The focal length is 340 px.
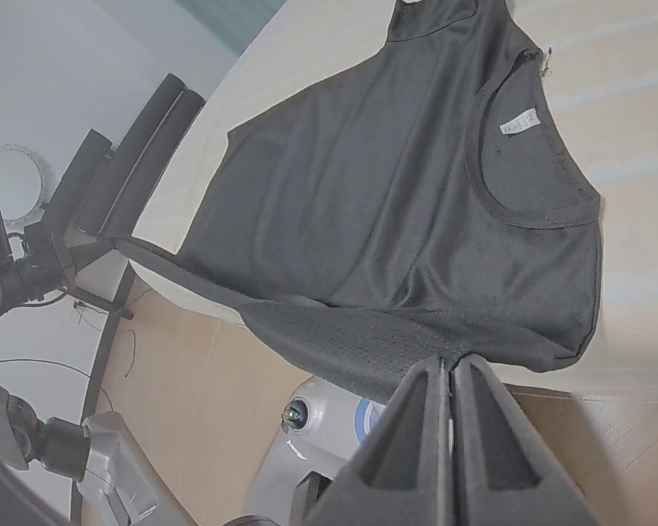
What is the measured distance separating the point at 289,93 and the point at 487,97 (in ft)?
1.400

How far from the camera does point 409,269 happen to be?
25.5cm

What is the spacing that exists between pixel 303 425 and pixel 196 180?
527mm

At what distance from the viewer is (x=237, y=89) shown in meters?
0.886

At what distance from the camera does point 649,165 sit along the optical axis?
0.138 m

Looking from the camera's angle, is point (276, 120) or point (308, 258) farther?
point (276, 120)

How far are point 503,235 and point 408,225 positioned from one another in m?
0.085

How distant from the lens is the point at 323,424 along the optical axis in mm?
481

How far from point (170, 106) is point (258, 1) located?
0.946m

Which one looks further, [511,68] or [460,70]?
[460,70]

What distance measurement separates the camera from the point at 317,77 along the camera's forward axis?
53.1cm

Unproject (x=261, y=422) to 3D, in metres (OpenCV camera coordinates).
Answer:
(-0.206, 0.452, 0.993)

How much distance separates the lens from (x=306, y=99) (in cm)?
51.0

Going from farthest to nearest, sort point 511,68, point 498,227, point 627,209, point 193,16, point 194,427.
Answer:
point 193,16
point 194,427
point 511,68
point 498,227
point 627,209

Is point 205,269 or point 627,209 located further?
point 205,269

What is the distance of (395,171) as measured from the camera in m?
0.296

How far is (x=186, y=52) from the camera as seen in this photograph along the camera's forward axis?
222.2 cm

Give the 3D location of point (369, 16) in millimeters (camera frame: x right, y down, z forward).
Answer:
(48, -441, 516)

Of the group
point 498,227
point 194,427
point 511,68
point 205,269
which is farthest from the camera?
point 194,427

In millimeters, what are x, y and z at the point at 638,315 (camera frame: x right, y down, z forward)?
(161, 39, 135)

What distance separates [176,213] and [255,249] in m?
0.401

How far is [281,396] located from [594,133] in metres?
0.976

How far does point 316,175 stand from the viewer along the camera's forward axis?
397mm
